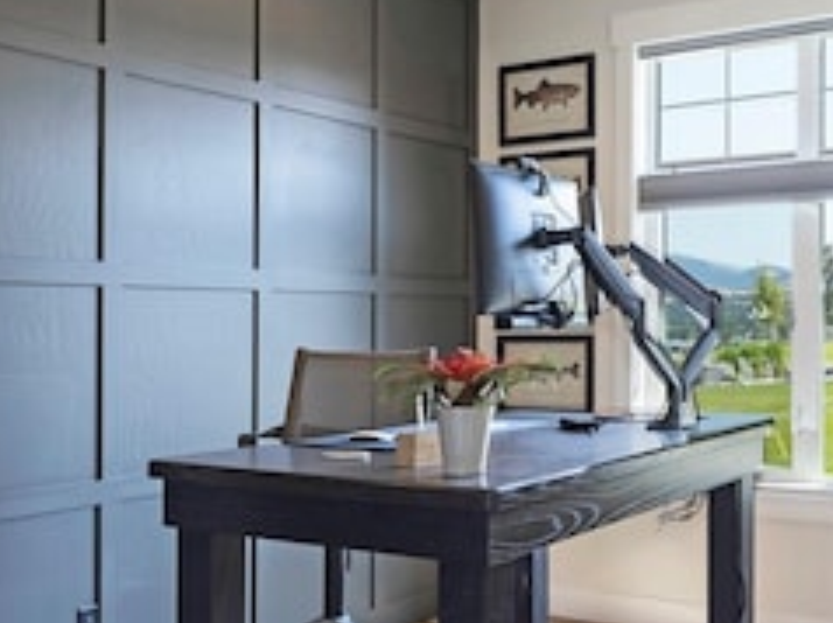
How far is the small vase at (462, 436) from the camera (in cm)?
210.5
